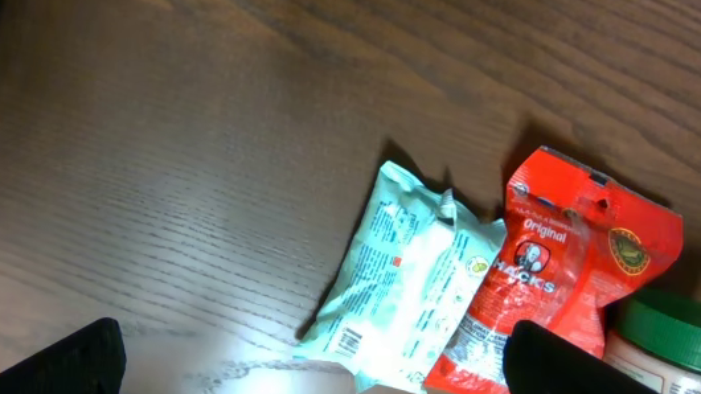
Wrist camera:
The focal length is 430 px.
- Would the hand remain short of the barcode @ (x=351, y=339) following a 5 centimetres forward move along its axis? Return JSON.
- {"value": true}
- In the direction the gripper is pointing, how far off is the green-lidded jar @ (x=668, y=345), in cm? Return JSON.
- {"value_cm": 9.8}
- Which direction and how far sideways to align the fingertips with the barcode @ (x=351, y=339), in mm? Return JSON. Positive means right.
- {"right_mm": 24}
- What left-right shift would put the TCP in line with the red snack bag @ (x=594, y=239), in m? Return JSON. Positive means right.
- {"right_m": 0.157}
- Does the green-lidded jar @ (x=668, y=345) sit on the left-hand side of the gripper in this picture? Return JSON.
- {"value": false}
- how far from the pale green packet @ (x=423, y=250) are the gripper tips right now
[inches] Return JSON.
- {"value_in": 6.1}
